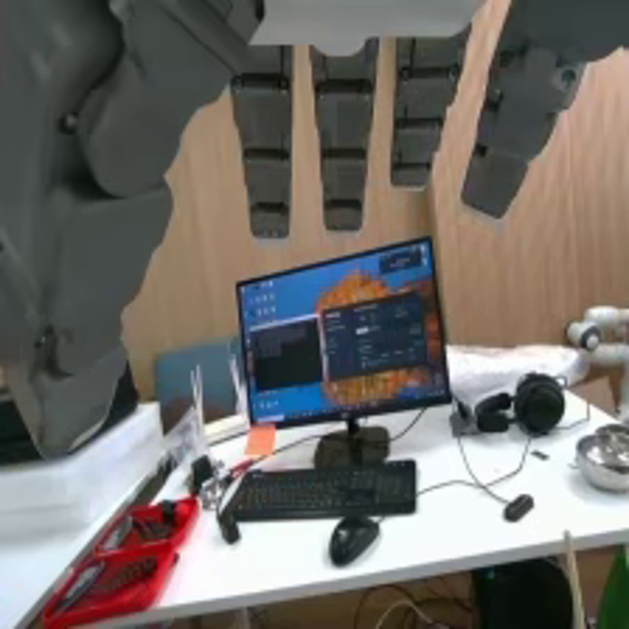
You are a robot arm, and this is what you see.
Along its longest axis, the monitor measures 0.540 meters.
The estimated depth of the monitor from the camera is 1.031 meters.
